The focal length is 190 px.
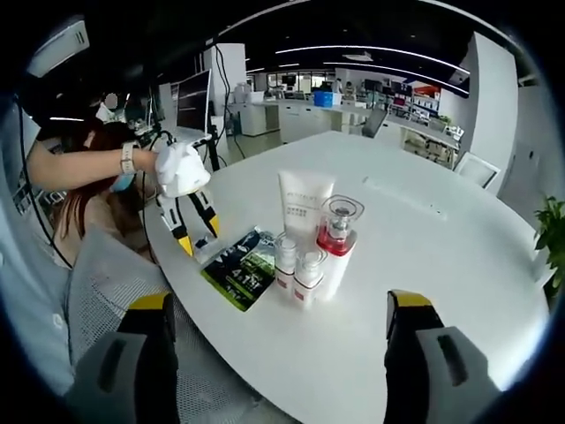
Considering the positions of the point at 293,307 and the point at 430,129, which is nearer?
the point at 293,307

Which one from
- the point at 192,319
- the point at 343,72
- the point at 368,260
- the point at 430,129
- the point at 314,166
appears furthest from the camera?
the point at 343,72

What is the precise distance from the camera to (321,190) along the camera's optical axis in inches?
7.23

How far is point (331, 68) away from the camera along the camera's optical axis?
170.67 inches

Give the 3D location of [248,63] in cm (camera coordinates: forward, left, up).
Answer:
(444.3, 101.5, 469.1)

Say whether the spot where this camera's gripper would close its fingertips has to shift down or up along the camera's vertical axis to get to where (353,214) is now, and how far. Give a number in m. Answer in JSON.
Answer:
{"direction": "up", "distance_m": 0.053}

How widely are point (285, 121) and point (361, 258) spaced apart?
3.085 metres

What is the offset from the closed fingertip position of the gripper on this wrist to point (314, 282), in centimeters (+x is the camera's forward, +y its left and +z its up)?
(6.5, -2.6, -2.3)

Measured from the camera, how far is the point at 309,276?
187 millimetres

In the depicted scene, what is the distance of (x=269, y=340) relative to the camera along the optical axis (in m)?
0.207

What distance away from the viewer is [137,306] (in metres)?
0.069

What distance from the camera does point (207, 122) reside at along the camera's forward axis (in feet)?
1.743

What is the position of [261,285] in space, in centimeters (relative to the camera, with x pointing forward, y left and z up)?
(27.8, 3.0, -11.8)

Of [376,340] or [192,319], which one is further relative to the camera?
[192,319]

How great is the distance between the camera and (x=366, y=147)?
2.698 ft

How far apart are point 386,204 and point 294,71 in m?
6.067

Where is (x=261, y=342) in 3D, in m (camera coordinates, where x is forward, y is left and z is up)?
(0.205, 0.025, -0.176)

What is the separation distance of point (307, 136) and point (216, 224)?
9.087 feet

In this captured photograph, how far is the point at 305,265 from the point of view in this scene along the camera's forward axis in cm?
18.1

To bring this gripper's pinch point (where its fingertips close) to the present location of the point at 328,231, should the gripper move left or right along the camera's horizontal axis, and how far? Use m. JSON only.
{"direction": "right", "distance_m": 0.038}

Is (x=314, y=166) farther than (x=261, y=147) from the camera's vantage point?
No

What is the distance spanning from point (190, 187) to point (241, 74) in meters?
4.562

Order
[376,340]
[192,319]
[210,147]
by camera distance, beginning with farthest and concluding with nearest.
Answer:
[210,147] → [192,319] → [376,340]

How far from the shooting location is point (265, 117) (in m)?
3.451

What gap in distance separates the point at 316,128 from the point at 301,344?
111.91 inches

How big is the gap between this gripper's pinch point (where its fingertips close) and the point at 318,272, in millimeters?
67

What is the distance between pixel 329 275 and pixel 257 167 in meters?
0.514
